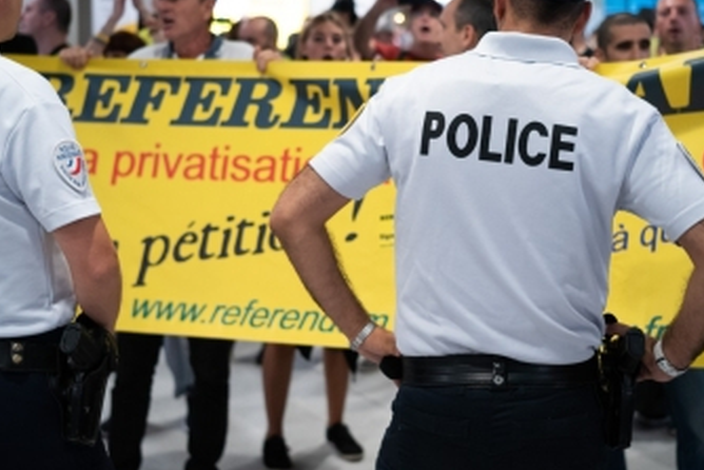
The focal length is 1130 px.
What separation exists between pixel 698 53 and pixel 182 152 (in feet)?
6.17

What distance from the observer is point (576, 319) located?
2.13 meters

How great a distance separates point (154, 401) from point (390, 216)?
2.58 m

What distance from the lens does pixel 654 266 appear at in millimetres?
3453

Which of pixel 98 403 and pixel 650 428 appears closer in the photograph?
pixel 98 403

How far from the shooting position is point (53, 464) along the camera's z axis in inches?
85.7

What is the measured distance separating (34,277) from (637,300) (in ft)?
6.49

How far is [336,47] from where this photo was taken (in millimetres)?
5233

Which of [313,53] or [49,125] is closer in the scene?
[49,125]

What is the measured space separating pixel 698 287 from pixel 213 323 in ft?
7.44

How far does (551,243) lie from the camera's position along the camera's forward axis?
2.08 meters

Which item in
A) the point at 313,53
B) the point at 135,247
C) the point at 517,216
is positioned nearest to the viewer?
the point at 517,216

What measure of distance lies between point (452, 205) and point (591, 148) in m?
0.28

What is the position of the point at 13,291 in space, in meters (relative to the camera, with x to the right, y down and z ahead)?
(-0.64, 0.11, 2.17)

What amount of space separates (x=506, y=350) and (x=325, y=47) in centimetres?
333

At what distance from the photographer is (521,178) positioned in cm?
206

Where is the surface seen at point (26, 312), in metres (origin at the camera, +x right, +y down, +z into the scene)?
(-0.62, 0.15, 2.18)

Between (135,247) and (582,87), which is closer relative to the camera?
(582,87)

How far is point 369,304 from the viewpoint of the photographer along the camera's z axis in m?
3.88

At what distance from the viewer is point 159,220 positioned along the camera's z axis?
4.20 m

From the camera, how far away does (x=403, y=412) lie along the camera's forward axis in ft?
7.18

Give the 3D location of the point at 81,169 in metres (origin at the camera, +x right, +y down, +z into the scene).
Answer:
(-0.51, -0.12, 2.16)

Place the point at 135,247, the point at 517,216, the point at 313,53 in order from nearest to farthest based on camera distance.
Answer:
the point at 517,216 < the point at 135,247 < the point at 313,53
